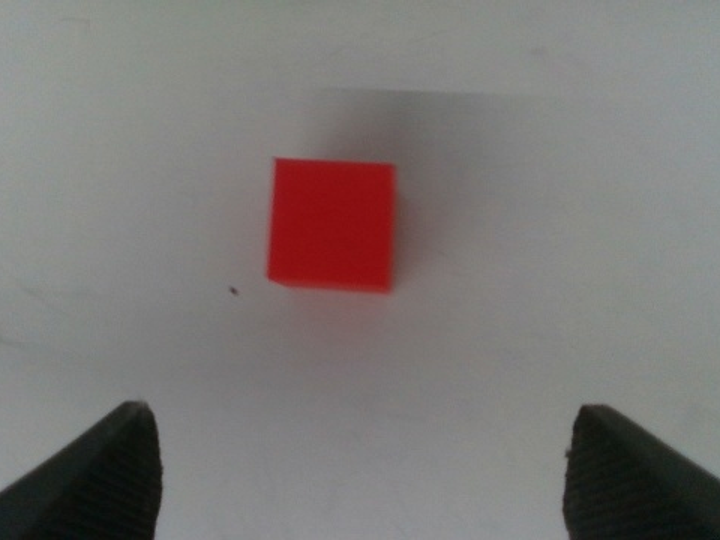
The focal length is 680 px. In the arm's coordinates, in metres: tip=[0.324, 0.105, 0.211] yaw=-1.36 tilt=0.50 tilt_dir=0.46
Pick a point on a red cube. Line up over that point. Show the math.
Red cube: at (330, 225)
Where the gripper would land: (399, 393)
Gap right in the image ≈ -0.026 m
Gap up in the image ≈ 0.069 m
Image right, in the arm's axes = (cos(yaw), sin(yaw)) = (cos(-1.36), sin(-1.36)) = (0.209, -0.978)
Image up, in the arm's axes = (-sin(yaw), cos(yaw)) = (0.978, 0.209)
Move = gap right × image right + gap up × image up = -0.026 × (0.209, -0.978) + 0.069 × (0.978, 0.209) = (0.062, 0.040) m
New position = tip + move = (0.324, 0.105) + (0.062, 0.040) = (0.386, 0.145) m
Distance to move = √(0.062² + 0.040²) = 0.074 m
Lined up before moving (within 0.02 m)? 0.074 ≥ 0.02, so no
